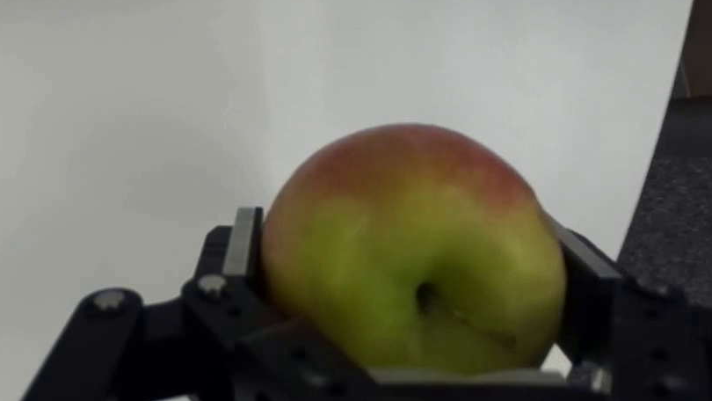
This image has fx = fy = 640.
Q1. Can you tell me which is farther away, the apple @ column 409, row 244 or the spot at column 178, row 216?
A1. The spot at column 178, row 216 is the more distant one.

Q2. Which one is closer to the lens, the spot at column 487, row 76 or the spot at column 310, row 355, in this image?
A2. The spot at column 310, row 355 is closer to the camera.

Q3. Which is nearest the camera out of the spot at column 406, row 178 and the spot at column 603, row 61?
A3. The spot at column 406, row 178.

Q4. Compute the depth of the spot at column 88, row 322 in camera coordinates. A rough figure will do.
A4. The camera is 107 mm from the spot at column 88, row 322.

